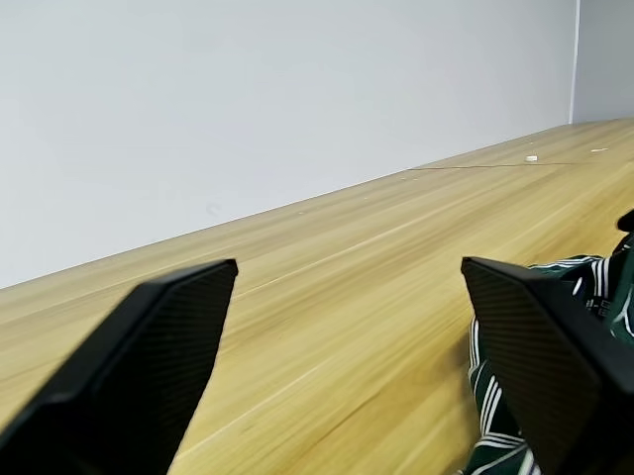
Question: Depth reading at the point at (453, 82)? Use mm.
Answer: Roughly 938 millimeters from the viewpoint.

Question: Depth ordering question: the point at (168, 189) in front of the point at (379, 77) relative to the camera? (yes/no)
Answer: Yes

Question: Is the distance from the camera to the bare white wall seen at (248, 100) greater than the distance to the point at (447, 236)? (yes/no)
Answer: Yes

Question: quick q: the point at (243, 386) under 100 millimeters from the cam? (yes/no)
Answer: No

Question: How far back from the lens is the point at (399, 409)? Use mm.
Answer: The camera is 197 millimeters from the point at (399, 409).

